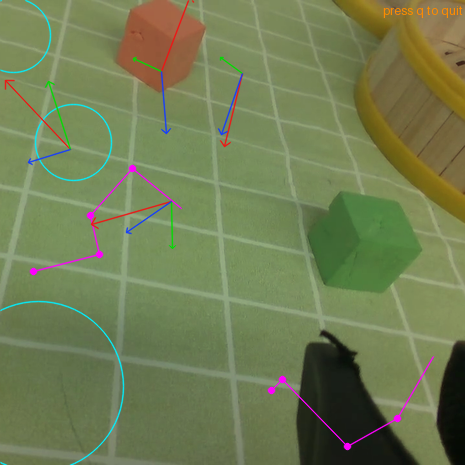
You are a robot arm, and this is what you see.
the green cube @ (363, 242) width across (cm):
5.6
